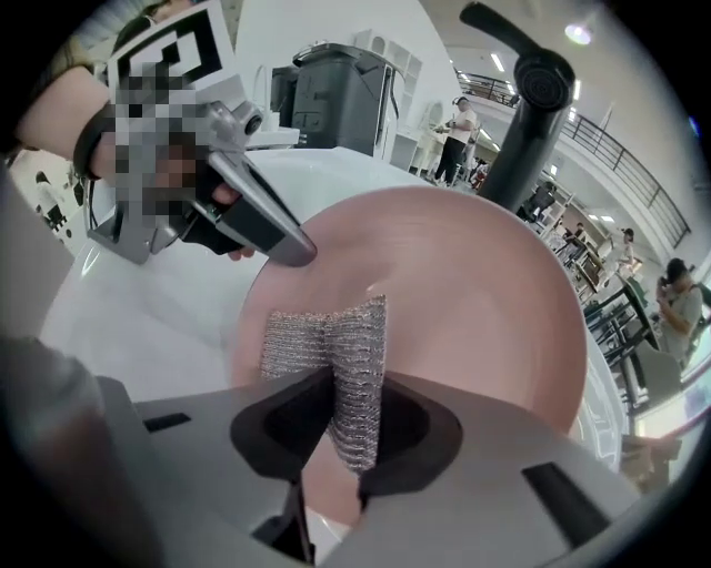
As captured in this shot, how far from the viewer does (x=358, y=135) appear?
828 millimetres

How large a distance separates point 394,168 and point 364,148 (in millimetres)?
977

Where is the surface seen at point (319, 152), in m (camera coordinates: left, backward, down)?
(0.065, -0.280, -0.268)

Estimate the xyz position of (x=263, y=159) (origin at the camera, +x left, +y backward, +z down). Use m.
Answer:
(0.151, -0.227, -0.218)

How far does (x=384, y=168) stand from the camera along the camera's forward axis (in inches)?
9.48

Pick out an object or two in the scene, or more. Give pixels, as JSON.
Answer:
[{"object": "silver mesh scrubber", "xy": [332, 356]}]

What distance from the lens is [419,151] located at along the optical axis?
2.22 metres

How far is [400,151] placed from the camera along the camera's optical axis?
204.1 centimetres

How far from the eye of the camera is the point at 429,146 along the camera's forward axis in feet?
7.23

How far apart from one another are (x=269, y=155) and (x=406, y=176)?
0.790 ft

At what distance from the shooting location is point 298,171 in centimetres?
22.9

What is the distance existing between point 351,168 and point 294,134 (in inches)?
18.98

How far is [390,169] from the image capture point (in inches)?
9.42

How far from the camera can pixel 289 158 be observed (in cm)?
24.2
